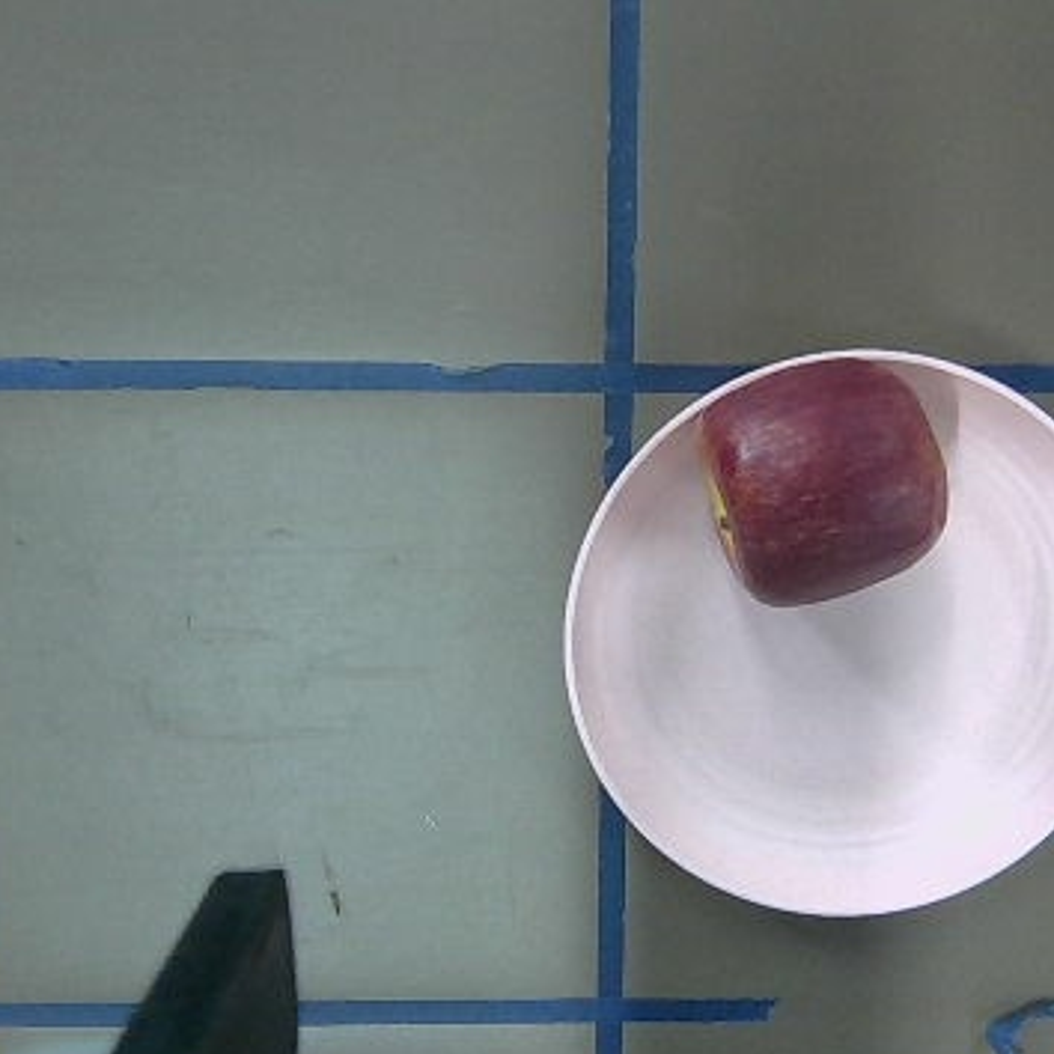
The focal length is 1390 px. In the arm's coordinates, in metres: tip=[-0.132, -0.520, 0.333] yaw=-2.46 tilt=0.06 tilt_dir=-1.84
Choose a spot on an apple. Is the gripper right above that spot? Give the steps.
Apple: pixel (826, 465)
Spot straight below the gripper: (620, 520)
Gap right in the image: about 0.058 m
Gap up in the image: about 0.022 m
Image right, in the arm's axes = (cos(yaw), sin(yaw)) = (cos(-2.46), sin(-2.46)) = (-0.777, -0.630)
Image up, in the arm's axes = (-sin(yaw), cos(yaw)) = (0.630, -0.777)
Move = gap right * image right + gap up * image up = 0.058 * (-0.777, -0.630) + 0.022 * (0.630, -0.777) = (-0.031, -0.054) m
New position = tip + move = (-0.132, -0.520) + (-0.031, -0.054) = (-0.163, -0.574) m
Length of the move = sqrt((-0.031)^2 + (-0.054)^2) = 0.062 m
Lined up (within 0.02 m)? 0.062 >= 0.02, so no
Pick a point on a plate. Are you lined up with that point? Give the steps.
Plate: pixel (858, 754)
Spot straight below the gripper: (620, 520)
Gap right in the image: about 0.086 m
Gap up in the image: about -0.091 m
Image right, in the arm's axes = (cos(yaw), sin(yaw)) = (cos(-2.46), sin(-2.46)) = (-0.777, -0.630)
Image up, in the arm's axes = (-sin(yaw), cos(yaw)) = (0.630, -0.777)
Move = gap right * image right + gap up * image up = 0.086 * (-0.777, -0.630) + (-0.091) * (0.630, -0.777) = (-0.124, 0.017) m
New position = tip + move = (-0.132, -0.520) + (-0.124, 0.017) = (-0.256, -0.503) m
Length of the move = sqrt((-0.124)^2 + 0.017^2) = 0.125 m
Lined up (within 0.02 m)? 0.125 >= 0.02, so no
